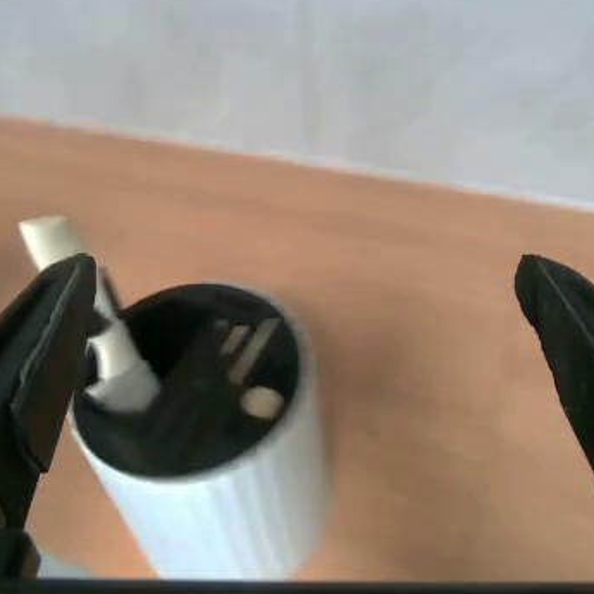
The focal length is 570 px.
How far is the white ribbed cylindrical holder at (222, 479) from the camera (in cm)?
36.8
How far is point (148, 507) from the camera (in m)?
0.33
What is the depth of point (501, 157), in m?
0.76
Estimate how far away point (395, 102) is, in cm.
76.8
